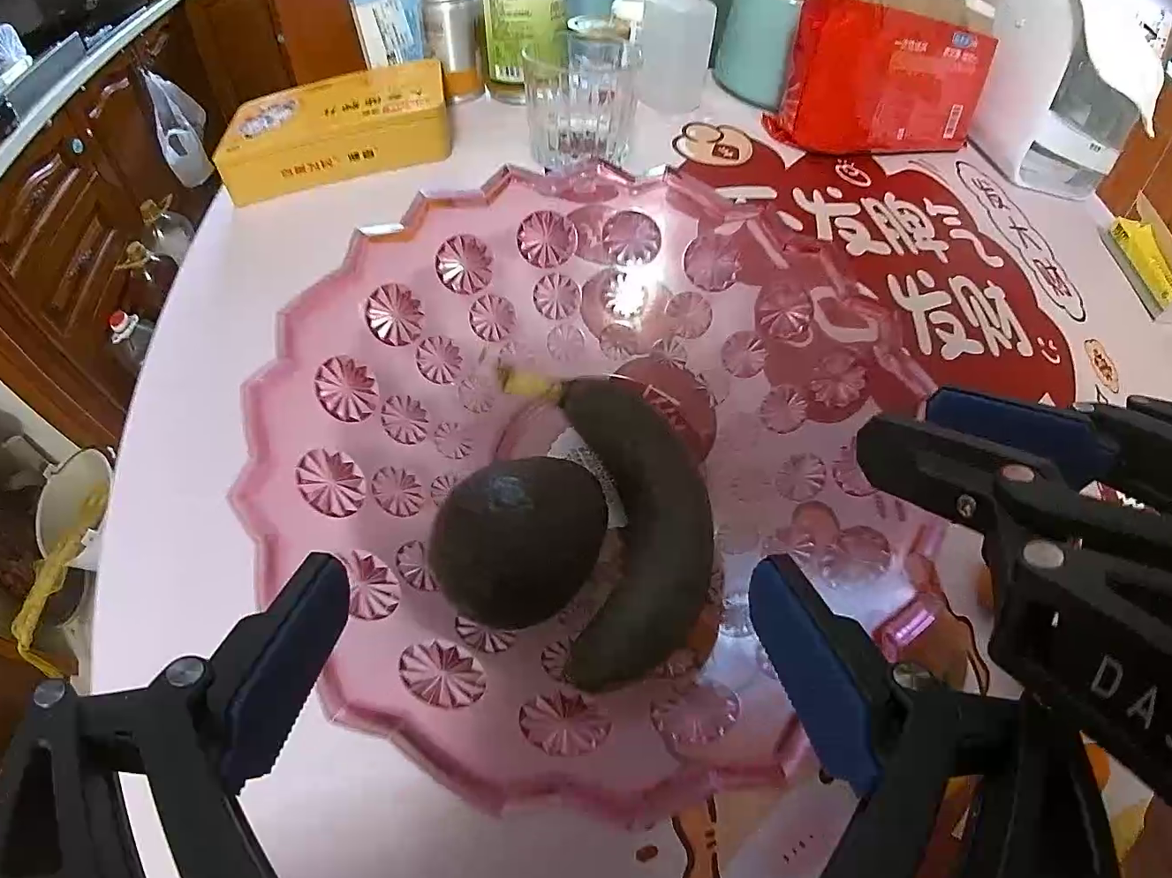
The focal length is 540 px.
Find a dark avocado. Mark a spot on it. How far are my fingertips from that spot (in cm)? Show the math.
Where the fingertips would meet: at (541, 556), depth ≈ 13.1 cm
Dark avocado: at (513, 542), depth ≈ 16.4 cm
Forward = object depth − fingertip depth = 16.4 − 13.1 = 3.3 cm
Right of the fingertips ≈ -0.9 cm
Down from the fingertips ≈ 0.5 cm
Total distance = √(forward² + right² + down²) = √(3.3² + (-0.9)² + 0.5²) = 3.5 cm
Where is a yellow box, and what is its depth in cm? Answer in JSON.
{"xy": [357, 123], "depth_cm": 33.3}
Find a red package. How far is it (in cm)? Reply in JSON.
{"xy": [891, 56], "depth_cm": 30.0}
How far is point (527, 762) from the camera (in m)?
0.133
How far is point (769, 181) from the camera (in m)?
0.365
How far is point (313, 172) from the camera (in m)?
0.355
